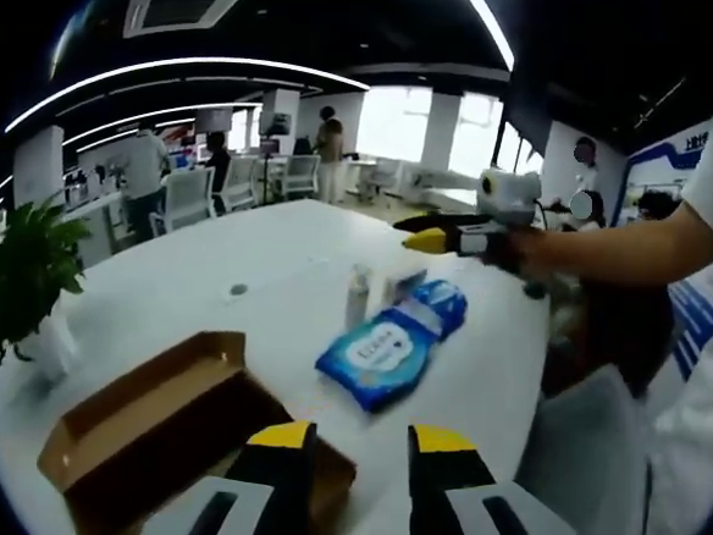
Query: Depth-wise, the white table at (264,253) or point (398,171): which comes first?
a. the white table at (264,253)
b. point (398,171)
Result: a. the white table at (264,253)
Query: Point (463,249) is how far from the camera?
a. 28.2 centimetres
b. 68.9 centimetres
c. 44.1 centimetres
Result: a. 28.2 centimetres
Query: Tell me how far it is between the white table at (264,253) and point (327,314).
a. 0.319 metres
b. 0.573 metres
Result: a. 0.319 metres
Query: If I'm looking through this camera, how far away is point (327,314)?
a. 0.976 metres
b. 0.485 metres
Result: b. 0.485 metres
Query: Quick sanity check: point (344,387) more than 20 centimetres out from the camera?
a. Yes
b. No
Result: a. Yes
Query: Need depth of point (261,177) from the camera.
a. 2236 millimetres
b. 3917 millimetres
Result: b. 3917 millimetres
